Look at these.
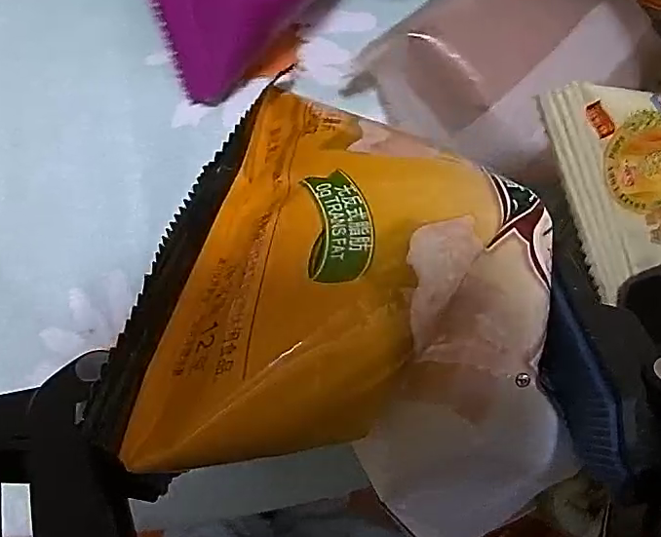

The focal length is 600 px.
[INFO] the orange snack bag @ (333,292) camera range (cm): 8.4
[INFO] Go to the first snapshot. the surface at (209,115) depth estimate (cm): 15.3
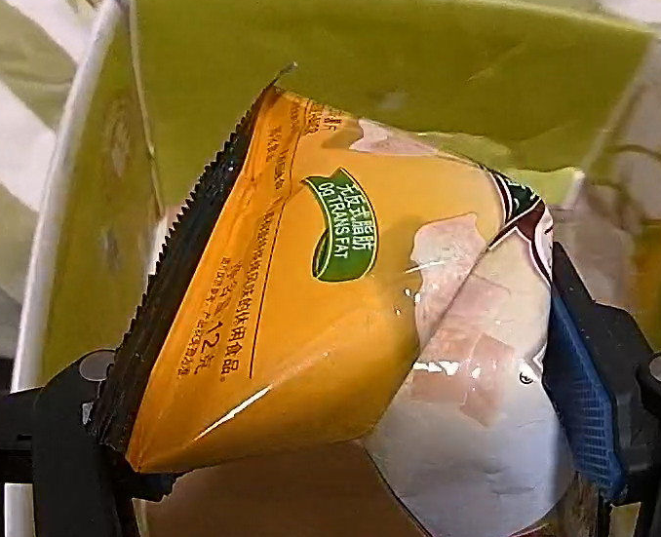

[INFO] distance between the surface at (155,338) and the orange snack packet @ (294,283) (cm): 2.2
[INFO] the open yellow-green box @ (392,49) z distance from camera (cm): 24.3
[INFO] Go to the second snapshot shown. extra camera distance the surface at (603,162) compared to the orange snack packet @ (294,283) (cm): 20.1
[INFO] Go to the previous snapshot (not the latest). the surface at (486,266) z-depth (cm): 9.0
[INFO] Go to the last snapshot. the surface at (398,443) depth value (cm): 9.5
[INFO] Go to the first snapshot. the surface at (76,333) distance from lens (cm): 14.1
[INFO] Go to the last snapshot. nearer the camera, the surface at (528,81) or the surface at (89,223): surface at (89,223)
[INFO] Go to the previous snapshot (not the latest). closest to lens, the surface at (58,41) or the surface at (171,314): surface at (171,314)
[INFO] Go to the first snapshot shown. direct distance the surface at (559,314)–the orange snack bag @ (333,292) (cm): 3.7
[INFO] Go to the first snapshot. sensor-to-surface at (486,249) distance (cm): 9.0
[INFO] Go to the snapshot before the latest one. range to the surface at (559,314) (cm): 9.1
